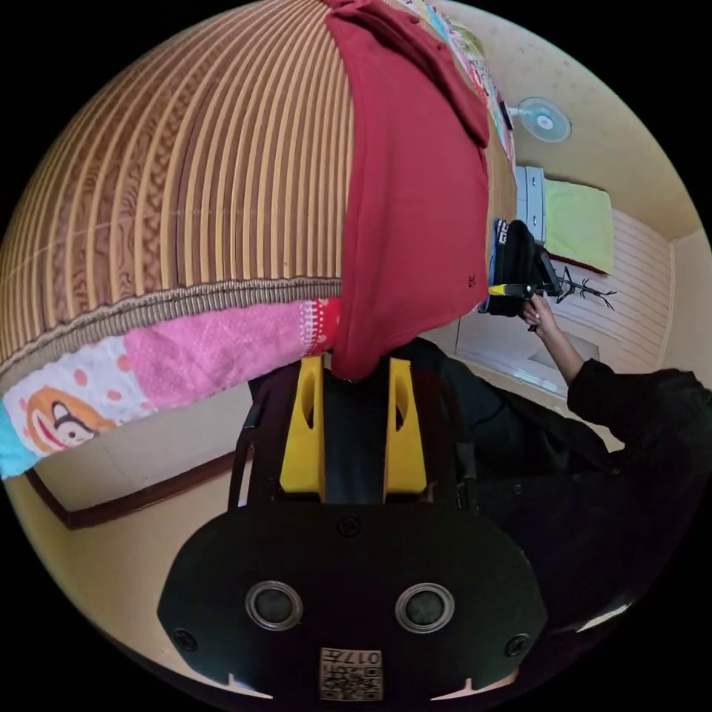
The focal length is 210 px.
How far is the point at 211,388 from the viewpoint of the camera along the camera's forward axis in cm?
16.4
